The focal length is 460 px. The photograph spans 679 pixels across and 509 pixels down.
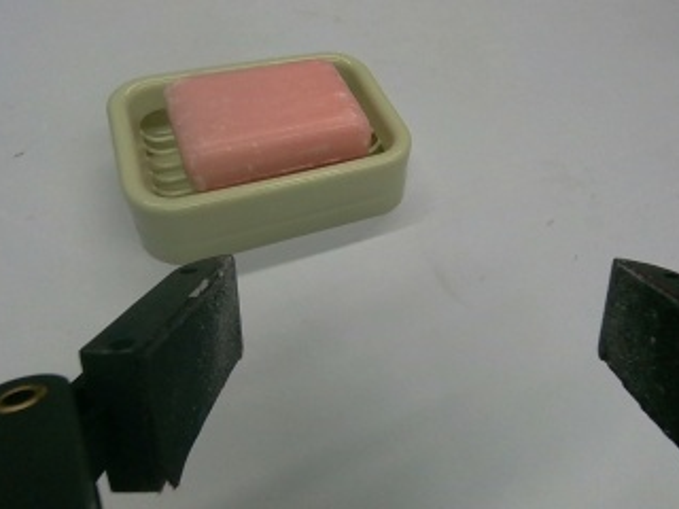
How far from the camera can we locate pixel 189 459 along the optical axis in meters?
0.157

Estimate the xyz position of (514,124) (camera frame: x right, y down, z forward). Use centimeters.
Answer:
(10.5, -7.8, 26.8)

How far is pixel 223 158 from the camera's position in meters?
0.180

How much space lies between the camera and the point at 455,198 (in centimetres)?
23.1

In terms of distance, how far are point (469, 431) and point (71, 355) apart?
14.9 centimetres

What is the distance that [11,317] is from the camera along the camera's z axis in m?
0.183

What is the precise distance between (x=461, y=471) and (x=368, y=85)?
0.577 ft

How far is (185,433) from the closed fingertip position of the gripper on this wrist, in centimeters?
6.1

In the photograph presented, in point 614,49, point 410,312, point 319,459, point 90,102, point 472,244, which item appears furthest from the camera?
point 614,49

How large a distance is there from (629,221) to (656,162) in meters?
0.060

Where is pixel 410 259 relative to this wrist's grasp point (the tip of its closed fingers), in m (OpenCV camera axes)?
(0.014, -0.005, 0.096)

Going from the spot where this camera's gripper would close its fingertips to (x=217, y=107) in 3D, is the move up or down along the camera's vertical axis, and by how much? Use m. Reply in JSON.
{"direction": "up", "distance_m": 0.066}

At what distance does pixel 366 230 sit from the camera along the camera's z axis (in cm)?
21.6

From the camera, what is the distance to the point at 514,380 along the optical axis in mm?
178

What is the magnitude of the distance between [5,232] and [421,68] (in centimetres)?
23.8

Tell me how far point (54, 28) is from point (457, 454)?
1.047ft

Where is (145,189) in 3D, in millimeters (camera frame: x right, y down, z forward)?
(-73, -24, 180)

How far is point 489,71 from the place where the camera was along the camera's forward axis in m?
0.297

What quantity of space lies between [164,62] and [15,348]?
178 millimetres

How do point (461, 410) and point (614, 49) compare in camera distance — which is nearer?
point (461, 410)

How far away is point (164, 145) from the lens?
0.217 m

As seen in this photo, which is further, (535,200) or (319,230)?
(535,200)

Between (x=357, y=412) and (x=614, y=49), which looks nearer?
(x=357, y=412)

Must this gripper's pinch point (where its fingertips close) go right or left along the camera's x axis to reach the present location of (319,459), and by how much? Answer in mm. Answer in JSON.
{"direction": "left", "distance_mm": 25}

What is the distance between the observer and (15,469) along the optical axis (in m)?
0.052

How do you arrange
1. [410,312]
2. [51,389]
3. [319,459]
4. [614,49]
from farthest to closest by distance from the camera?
[614,49] → [410,312] → [319,459] → [51,389]

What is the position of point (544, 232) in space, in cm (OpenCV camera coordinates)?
(10.2, -1.1, 22.2)
